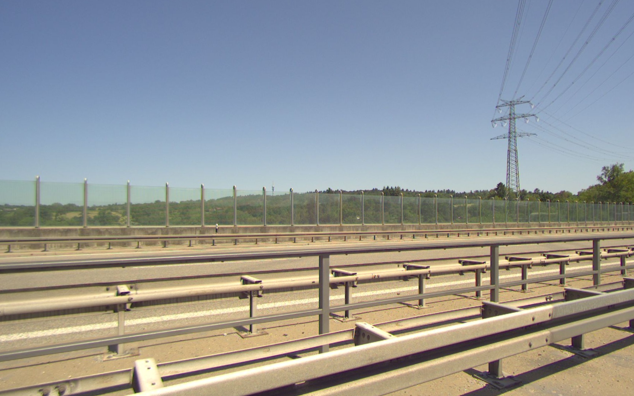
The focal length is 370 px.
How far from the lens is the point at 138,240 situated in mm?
21068

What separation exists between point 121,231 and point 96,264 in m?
9.24

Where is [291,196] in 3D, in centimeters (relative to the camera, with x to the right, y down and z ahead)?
(-181, -13, 2608)

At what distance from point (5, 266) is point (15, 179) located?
884 centimetres

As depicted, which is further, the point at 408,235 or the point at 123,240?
the point at 408,235

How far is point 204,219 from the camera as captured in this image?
22985 mm

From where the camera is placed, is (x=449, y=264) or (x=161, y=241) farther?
(x=161, y=241)

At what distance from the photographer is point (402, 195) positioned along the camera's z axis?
30.7 metres

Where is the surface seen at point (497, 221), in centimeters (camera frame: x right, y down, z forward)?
(1825, 230, 3666)

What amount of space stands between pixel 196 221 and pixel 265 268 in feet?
42.9

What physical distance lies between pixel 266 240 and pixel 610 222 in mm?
46350

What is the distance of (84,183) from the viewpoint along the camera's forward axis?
2006 cm

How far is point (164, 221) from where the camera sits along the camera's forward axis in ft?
71.8

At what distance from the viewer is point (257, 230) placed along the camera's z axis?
2447 cm

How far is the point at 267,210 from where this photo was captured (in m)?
25.0

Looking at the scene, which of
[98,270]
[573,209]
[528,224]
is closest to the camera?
[98,270]

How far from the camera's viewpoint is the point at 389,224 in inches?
1172

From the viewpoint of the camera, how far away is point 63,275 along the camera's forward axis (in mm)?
9732

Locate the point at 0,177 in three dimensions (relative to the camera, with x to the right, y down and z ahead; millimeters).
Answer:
(-15337, -957, 18603)

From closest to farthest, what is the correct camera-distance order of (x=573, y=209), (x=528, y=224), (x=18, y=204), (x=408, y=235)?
(x=18, y=204) → (x=408, y=235) → (x=528, y=224) → (x=573, y=209)

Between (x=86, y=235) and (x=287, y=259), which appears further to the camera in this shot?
(x=86, y=235)

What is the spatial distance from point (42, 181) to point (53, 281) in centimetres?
1313

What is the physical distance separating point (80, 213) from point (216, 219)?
708 centimetres
